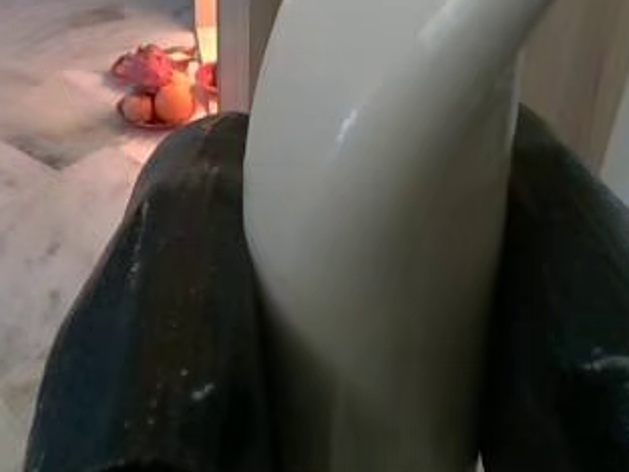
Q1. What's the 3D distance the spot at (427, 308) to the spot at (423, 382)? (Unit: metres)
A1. Roughly 0.009 m in a straight line.

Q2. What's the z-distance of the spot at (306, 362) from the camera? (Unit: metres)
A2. 0.064 m, roughly.

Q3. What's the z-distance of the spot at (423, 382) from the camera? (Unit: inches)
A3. I'd estimate 2.7 in.

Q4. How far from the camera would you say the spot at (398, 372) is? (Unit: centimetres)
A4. The camera is 6.6 cm from the spot at (398, 372).

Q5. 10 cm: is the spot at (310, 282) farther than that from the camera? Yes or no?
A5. no

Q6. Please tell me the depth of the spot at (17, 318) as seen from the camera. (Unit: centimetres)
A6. The depth is 112.5 cm.

